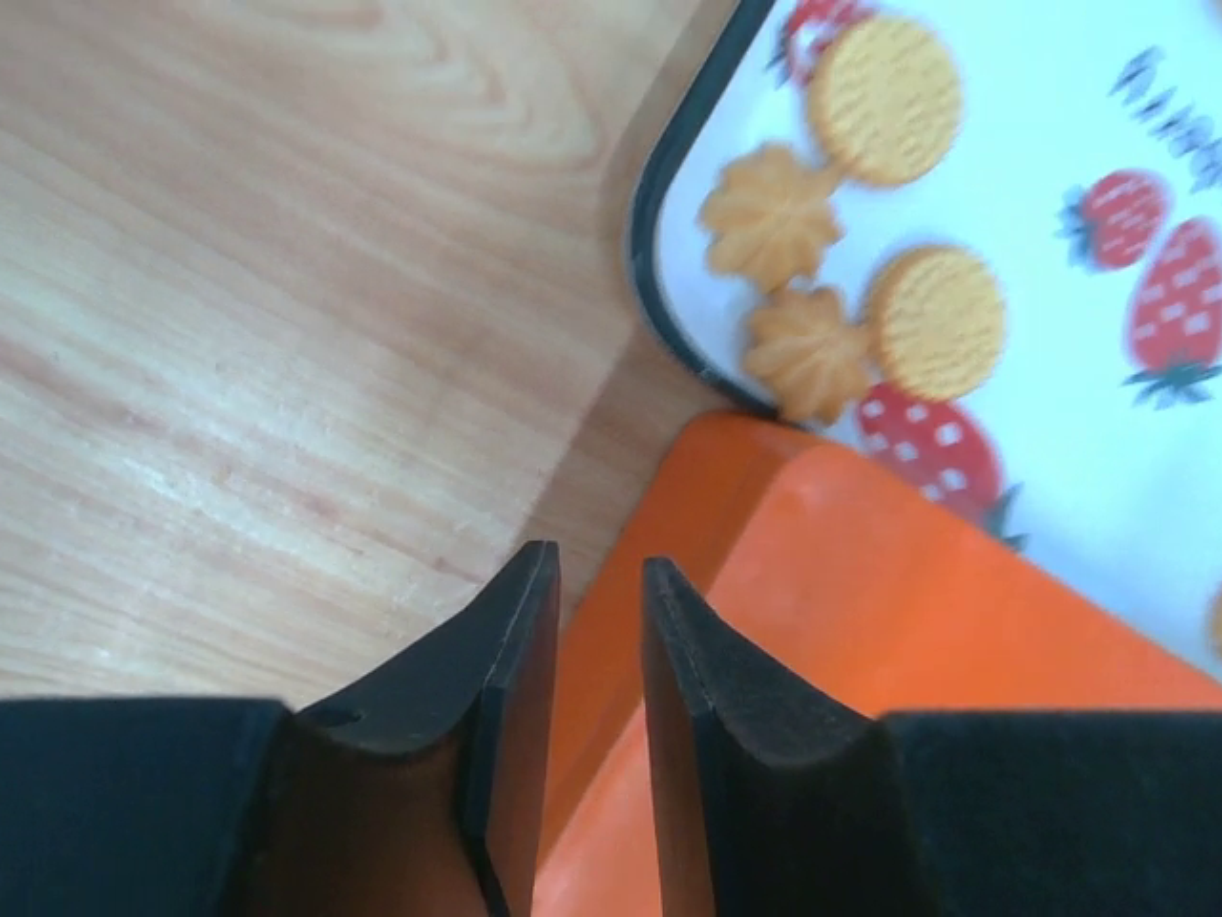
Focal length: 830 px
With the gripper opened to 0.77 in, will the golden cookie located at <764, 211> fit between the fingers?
no

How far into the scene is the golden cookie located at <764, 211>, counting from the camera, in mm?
239

